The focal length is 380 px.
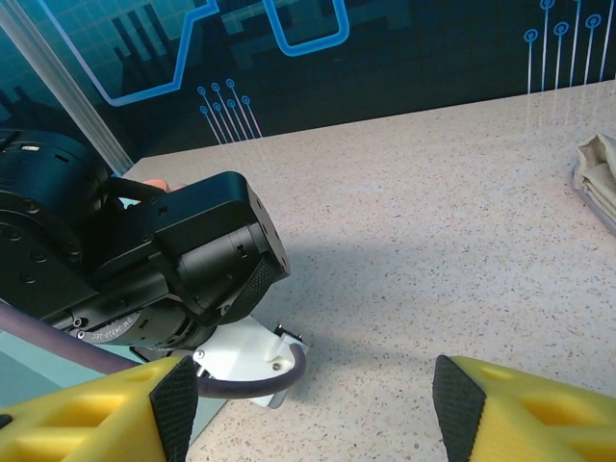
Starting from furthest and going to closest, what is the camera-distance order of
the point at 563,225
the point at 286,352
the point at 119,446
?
the point at 563,225 > the point at 286,352 > the point at 119,446

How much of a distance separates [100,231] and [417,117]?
22.76 inches

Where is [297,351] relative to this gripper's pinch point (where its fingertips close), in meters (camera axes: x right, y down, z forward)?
(-0.009, 0.047, 0.170)

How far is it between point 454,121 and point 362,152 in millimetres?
153

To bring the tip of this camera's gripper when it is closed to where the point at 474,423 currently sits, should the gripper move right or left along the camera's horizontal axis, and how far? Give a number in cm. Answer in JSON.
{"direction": "right", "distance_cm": 3.0}

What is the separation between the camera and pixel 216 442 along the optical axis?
0.330m

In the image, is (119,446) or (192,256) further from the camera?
(192,256)

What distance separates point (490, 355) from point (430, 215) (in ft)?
0.635

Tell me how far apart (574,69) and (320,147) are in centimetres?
40.4

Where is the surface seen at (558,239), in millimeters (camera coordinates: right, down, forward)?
(248, 4, 371)

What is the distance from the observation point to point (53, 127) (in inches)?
34.47

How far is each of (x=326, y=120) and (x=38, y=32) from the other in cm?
65.5

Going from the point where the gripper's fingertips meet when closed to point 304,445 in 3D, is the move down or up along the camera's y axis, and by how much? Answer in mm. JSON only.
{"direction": "down", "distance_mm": 136}

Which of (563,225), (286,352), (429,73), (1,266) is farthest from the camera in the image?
(429,73)

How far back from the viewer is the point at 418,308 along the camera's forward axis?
0.365m

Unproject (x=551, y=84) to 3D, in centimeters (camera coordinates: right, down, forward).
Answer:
(37.5, -23.3, 57.6)

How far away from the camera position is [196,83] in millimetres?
770

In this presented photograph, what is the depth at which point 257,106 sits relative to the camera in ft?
2.500

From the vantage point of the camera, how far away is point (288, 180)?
2.077ft

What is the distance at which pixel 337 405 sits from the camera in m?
0.320

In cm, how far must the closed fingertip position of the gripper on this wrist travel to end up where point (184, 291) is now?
12.8

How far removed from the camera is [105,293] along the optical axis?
192 mm

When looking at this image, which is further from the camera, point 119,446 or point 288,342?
point 288,342

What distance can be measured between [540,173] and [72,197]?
47.8 cm

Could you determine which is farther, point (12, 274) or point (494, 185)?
point (494, 185)

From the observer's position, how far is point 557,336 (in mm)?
302

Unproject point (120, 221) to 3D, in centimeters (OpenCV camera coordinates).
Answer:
(-10.5, -0.7, 20.8)
